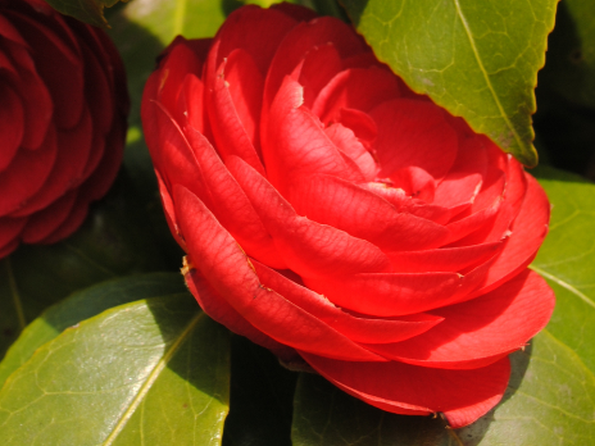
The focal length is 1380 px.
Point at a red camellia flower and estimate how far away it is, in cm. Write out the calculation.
Location: (346, 215)
Edge pixels: (173, 46), (508, 373)
Apparent size = √((508 - 173)² + (373 - 46)²) = 468 px
Real size ≈ 8.1 cm
Depth = focal length × real size / apparent size = 1380 × 8.1 / 468 = 23.9 cm
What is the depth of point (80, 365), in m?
0.255
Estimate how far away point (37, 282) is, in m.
0.292
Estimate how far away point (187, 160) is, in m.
0.237
